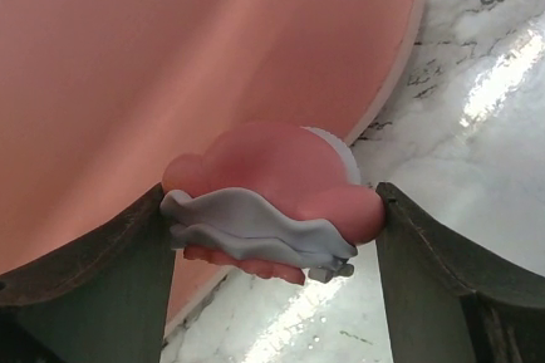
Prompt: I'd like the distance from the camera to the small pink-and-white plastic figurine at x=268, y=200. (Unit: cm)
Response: 12.1 cm.

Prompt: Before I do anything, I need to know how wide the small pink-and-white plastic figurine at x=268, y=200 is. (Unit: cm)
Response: 4.0 cm.

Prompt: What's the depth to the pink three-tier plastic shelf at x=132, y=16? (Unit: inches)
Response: 8.1 in.

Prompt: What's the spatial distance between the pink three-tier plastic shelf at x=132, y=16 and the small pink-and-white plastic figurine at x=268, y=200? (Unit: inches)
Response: 4.9 in.

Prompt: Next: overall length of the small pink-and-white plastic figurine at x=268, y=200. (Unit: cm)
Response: 5.9 cm.

